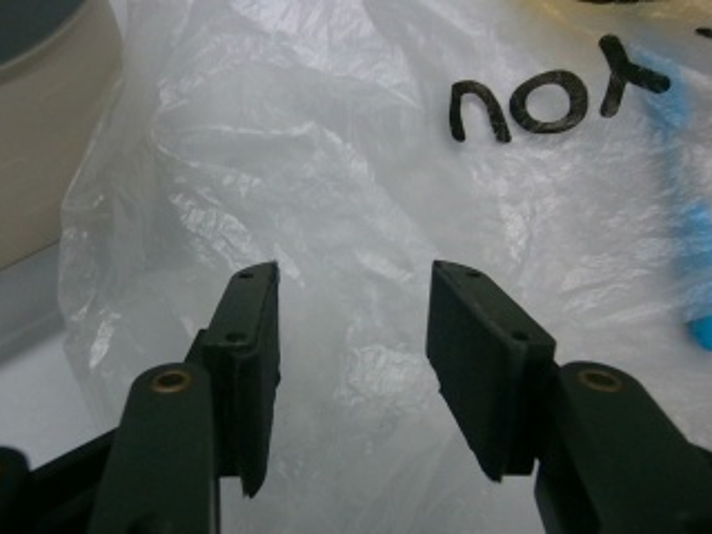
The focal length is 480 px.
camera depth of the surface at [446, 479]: 5.4 inches
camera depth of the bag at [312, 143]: 7.1 inches
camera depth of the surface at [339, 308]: 6.1 inches
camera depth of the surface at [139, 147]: 6.3 inches
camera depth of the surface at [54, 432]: 5.2 inches
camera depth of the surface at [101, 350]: 5.7 inches
